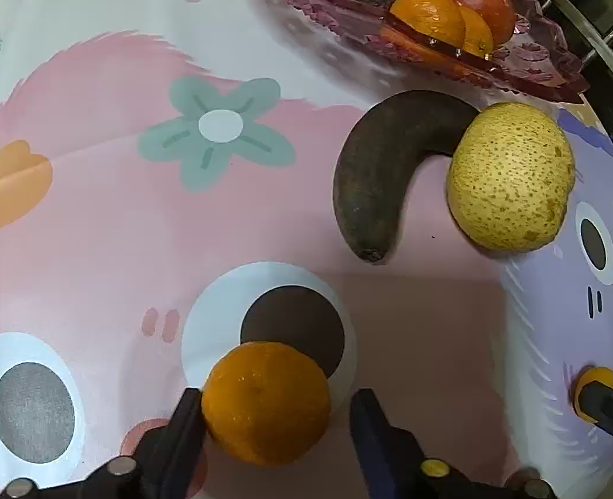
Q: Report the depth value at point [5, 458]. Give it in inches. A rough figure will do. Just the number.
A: 3
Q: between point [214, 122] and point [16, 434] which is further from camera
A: point [214, 122]
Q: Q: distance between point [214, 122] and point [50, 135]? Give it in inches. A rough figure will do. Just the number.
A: 3
